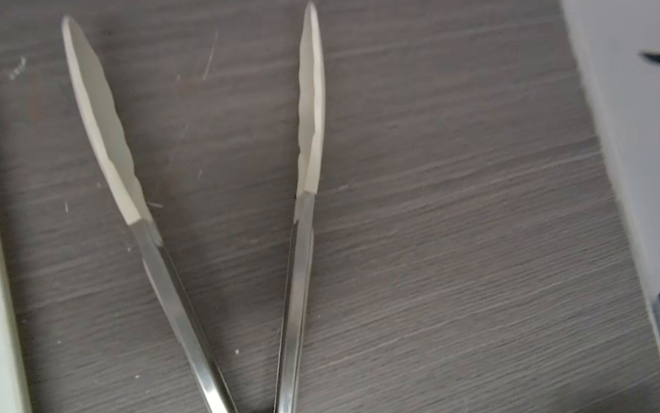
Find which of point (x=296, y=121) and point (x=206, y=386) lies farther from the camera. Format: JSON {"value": "point (x=296, y=121)"}
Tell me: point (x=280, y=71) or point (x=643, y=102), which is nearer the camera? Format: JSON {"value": "point (x=280, y=71)"}
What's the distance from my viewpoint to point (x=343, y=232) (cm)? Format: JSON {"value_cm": 20.0}
